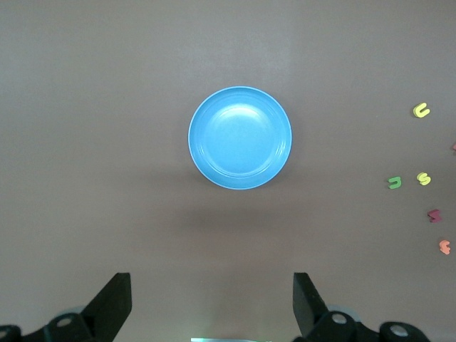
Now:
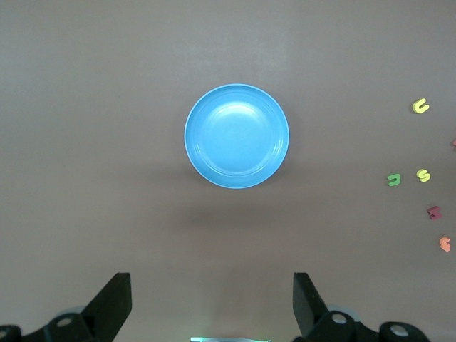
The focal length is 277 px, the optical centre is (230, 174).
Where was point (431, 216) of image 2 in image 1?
[431, 219]
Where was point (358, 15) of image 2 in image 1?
[360, 20]
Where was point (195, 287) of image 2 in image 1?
[196, 287]
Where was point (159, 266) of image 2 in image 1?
[161, 266]
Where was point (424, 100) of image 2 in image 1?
[425, 104]
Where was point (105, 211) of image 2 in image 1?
[109, 211]
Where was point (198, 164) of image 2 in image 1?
[201, 165]
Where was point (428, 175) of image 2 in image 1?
[428, 178]
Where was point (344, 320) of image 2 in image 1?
on the gripper
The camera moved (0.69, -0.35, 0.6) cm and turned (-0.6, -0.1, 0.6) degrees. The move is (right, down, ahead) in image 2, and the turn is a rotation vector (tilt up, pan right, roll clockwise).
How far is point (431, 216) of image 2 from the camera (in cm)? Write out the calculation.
Match in image 1: (431, 219)
Lens distortion: small
Without the rotation = (431, 219) rotated by (0.6, 0.1, -0.6) degrees = (432, 214)
Shift in y = 214 - 216 = -2 px, too small to triangulate
Estimated depth ≈ 57.8 cm
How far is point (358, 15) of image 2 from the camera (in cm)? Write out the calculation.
Match in image 1: (360, 20)
Lens distortion: small
Without the rotation = (360, 20) rotated by (0.6, 0.1, -0.6) degrees = (360, 15)
Shift in x = 360 - 358 = 2 px, too small to triangulate
Estimated depth ≈ 49.1 cm
